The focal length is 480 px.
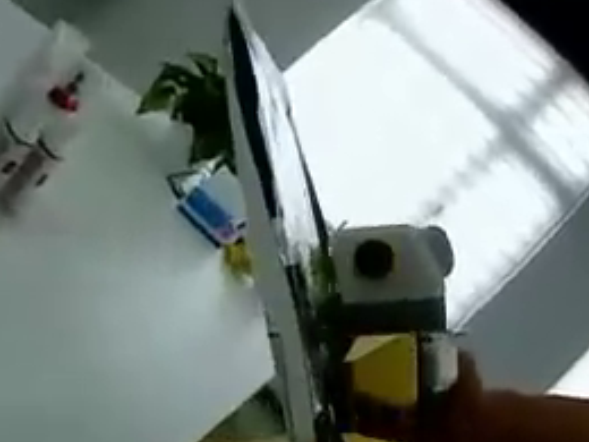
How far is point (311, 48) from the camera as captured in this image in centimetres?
274.2

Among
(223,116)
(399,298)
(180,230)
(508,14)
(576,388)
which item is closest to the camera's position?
(399,298)

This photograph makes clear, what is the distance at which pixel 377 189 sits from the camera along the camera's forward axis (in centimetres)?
263.9

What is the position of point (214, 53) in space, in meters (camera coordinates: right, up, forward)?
(-0.504, 1.026, 2.795)

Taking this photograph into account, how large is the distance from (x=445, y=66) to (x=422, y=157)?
59.0cm

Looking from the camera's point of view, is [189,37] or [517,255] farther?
[189,37]

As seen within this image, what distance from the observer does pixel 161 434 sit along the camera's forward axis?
0.38m

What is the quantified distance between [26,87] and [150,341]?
29.5 cm

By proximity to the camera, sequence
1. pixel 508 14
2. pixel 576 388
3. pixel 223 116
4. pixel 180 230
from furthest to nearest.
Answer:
pixel 508 14
pixel 576 388
pixel 223 116
pixel 180 230

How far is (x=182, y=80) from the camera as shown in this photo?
4.033 ft

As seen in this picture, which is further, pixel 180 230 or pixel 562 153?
pixel 562 153

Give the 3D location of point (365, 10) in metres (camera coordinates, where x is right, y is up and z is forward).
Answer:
(0.428, 1.300, 2.732)

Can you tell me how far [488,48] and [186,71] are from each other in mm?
2131

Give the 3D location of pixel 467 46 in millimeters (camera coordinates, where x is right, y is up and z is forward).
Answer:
(1047, 1067, 2649)

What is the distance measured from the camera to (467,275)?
2513 mm

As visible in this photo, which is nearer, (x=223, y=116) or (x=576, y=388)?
(x=223, y=116)

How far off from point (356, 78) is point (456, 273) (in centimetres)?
126.5

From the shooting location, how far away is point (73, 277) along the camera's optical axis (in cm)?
46.0

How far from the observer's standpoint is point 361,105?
270.4 cm

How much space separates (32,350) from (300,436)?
12.80 inches

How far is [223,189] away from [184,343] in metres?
0.55

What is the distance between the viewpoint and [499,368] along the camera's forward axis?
2.42 m

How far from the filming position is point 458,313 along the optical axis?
8.191 feet
